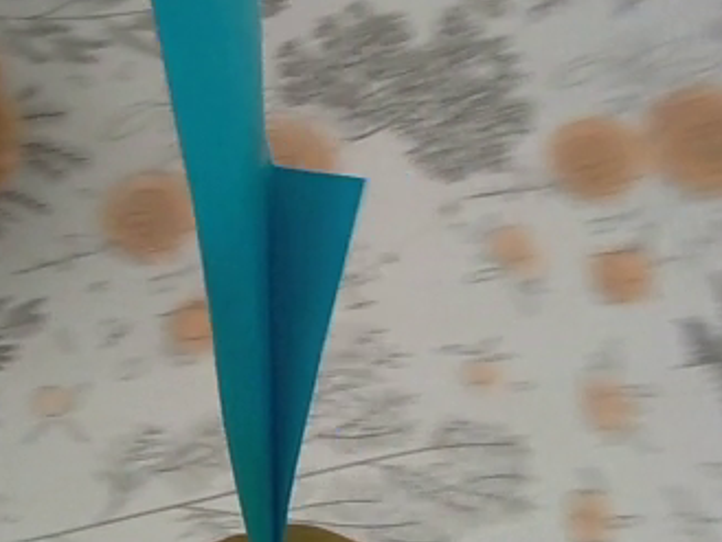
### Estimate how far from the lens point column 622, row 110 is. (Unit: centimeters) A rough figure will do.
30 cm

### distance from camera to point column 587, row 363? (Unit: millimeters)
288 mm

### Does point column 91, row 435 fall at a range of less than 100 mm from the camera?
nope

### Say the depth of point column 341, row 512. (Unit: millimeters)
266 mm

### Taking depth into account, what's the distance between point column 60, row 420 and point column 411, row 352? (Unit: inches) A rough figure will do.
4 in

